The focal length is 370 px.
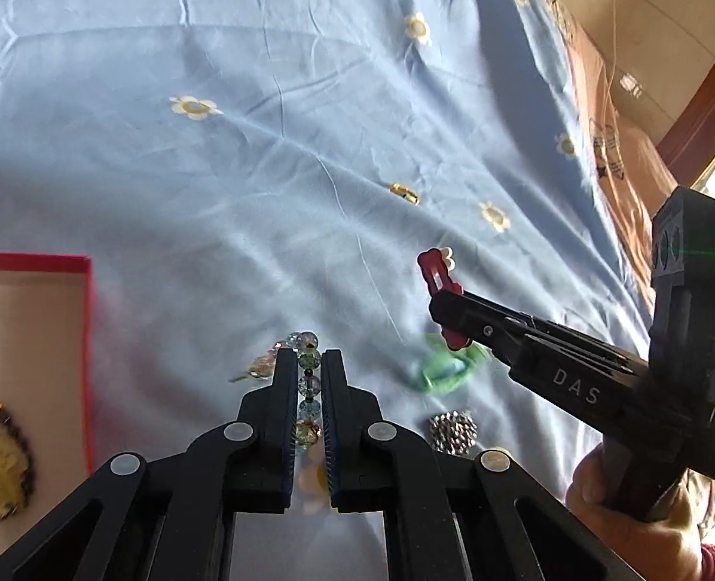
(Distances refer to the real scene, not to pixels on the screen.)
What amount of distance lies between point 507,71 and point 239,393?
0.620 metres

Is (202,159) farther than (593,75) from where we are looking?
No

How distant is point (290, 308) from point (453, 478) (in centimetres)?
16.6

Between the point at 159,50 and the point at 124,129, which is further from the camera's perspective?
the point at 159,50

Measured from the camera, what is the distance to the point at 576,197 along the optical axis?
1.747 feet

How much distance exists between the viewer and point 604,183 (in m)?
0.788

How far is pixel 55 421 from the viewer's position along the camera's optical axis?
12.5 cm

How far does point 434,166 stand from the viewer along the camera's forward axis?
0.403 meters

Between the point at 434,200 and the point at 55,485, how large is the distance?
0.375 meters

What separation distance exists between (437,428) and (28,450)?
232 millimetres

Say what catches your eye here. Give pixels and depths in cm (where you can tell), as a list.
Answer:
- green scrunchie [443,373]: 24.0 cm
- pastel glass-bead bracelet [306,387]

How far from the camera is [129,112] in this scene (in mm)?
238

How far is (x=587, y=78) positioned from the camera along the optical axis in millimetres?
773

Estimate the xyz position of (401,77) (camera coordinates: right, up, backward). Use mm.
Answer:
(65, 275, -423)

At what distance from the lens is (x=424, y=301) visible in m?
0.272

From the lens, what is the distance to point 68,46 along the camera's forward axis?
20.8cm

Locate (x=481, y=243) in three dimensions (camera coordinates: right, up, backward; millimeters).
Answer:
(123, 44, -349)

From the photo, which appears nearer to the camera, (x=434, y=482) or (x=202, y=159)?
(x=434, y=482)
